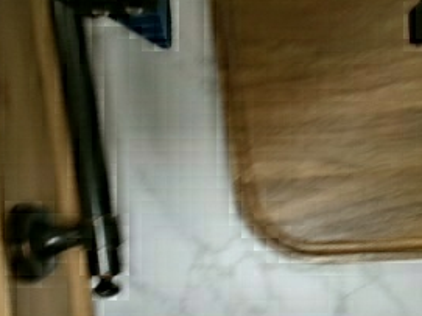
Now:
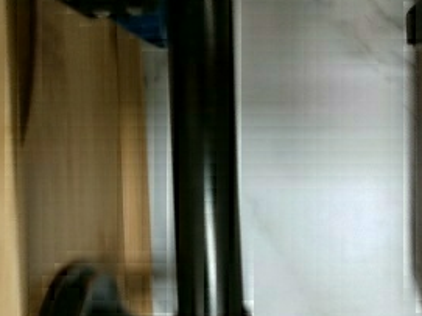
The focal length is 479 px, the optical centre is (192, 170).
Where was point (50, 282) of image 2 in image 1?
[11, 210]
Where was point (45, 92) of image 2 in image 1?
[1, 115]
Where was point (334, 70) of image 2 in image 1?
[178, 89]
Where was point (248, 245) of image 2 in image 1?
[139, 200]
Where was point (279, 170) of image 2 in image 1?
[153, 152]
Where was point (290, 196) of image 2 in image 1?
[161, 167]
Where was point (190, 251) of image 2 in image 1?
[82, 187]
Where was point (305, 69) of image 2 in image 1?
[162, 90]
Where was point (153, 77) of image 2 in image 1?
hidden
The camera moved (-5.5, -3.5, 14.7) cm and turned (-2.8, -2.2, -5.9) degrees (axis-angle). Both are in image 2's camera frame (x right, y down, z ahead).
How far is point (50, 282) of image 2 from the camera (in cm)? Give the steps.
In image 1: (11, 210)
Lens distortion: small
Without the rotation = (11, 210) rotated by (2.8, 2.2, 5.9) degrees = (30, 169)
Parallax in y = 169 - 282 = -113 px
Pixels from centre = 169 - 170 = -1 px
Depth = (focal length * move down - pixels from centre * move ahead) / parallax = (479 * (-3.5) - (-1) * 14.7) / (-113) = (-1676.5 - (-14.7)) / (-113) = -1661.8 / (-113) = 14.7 cm
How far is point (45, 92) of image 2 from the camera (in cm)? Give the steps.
In image 1: (1, 115)
Lens distortion: small
Without the rotation = (1, 115) rotated by (2.8, 2.2, 5.9) degrees = (28, 74)
Parallax in y = 74 - 92 = -18 px
Pixels from centre = 74 - 170 = -96 px
Depth = (focal length * move down - pixels from centre * move ahead) / parallax = (479 * (-3.5) - (-96) * 14.7) / (-18) = (-1676.5 - (-1411.2)) / (-18) = -265.3 / (-18) = 14.7 cm
